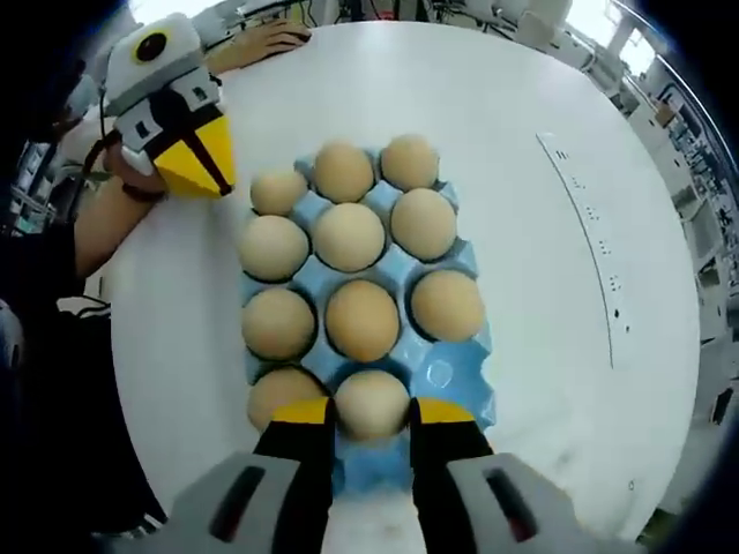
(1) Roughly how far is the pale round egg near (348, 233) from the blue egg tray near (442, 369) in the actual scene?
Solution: 9.9 centimetres
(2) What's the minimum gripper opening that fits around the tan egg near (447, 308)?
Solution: 4.0 centimetres
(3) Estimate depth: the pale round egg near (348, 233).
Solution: 12.8 centimetres
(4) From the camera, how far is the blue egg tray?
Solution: 14.0 centimetres
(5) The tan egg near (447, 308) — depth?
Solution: 12.2 centimetres
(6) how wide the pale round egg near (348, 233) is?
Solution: 3.9 centimetres
